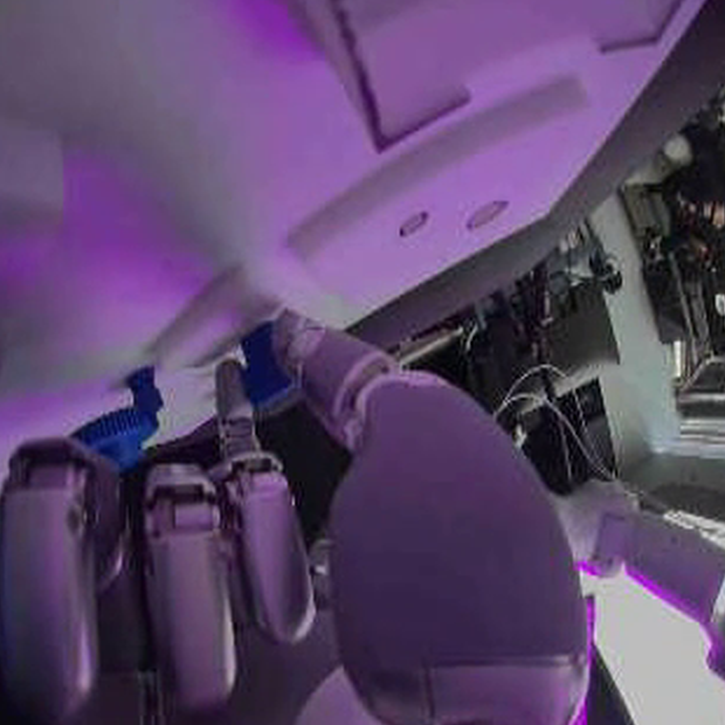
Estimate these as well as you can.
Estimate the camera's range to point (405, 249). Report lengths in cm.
I'd estimate 14.4 centimetres.
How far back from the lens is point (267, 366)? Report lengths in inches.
Depth: 5.2 inches.
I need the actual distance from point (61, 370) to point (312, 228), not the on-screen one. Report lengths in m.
It's about 0.096 metres.
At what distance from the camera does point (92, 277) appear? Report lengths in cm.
Point (92, 277) sits about 6.0 centimetres away.
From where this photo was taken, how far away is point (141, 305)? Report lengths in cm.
Approximately 8.4 centimetres.
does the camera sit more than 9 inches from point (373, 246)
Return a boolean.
False
